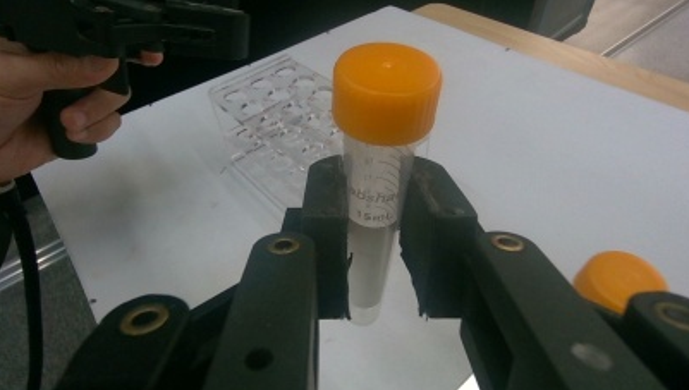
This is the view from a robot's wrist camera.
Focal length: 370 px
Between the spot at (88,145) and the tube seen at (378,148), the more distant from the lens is the spot at (88,145).
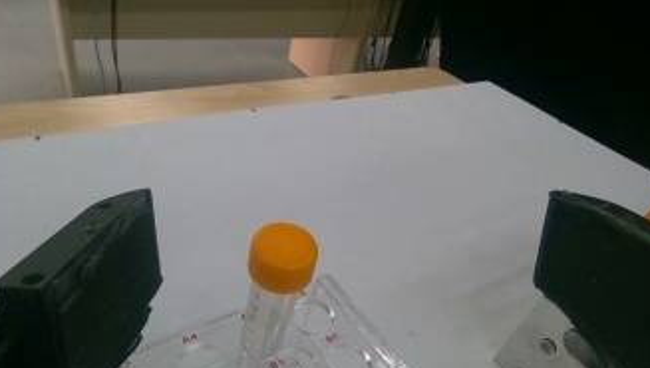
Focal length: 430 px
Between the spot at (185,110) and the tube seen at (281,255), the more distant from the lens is the spot at (185,110).
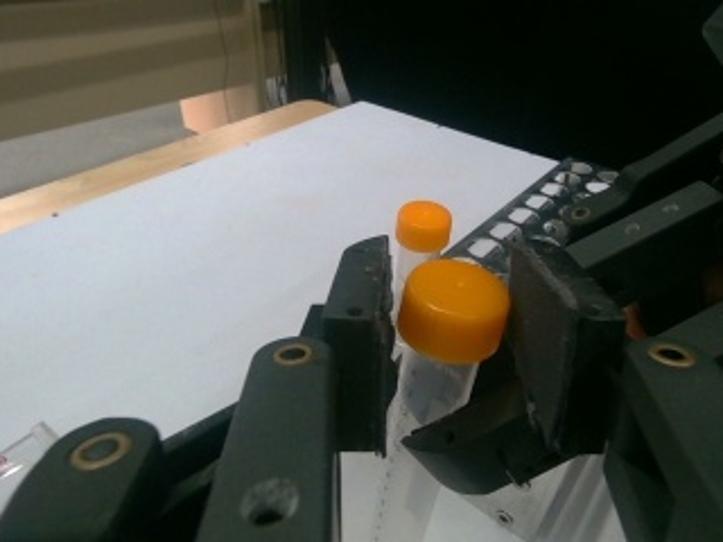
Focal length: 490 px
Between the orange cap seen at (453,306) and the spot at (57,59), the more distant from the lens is the spot at (57,59).
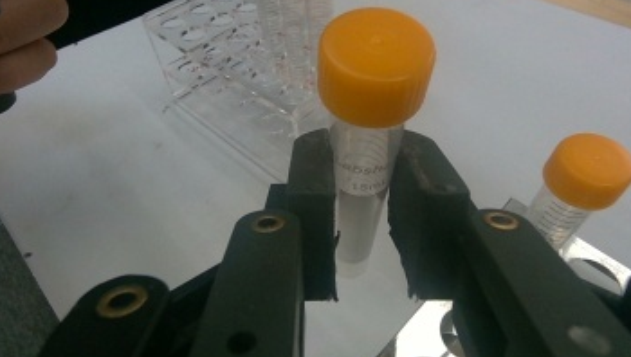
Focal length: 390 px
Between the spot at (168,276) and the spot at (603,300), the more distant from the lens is the spot at (168,276).
